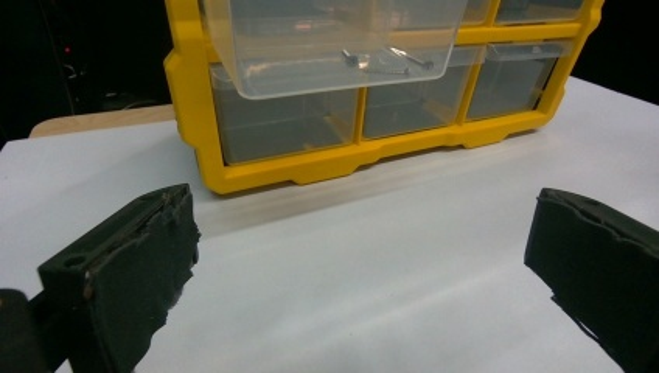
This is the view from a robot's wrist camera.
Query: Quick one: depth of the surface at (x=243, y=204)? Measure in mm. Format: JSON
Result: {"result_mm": 272}
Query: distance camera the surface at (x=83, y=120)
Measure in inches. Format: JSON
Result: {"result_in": 16.2}
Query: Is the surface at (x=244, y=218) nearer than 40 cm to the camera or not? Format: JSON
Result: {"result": true}
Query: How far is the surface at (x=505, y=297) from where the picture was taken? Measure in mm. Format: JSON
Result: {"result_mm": 211}
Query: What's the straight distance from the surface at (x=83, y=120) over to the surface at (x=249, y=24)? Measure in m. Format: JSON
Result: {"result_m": 0.382}
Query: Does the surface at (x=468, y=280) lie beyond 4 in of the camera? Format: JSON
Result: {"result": true}
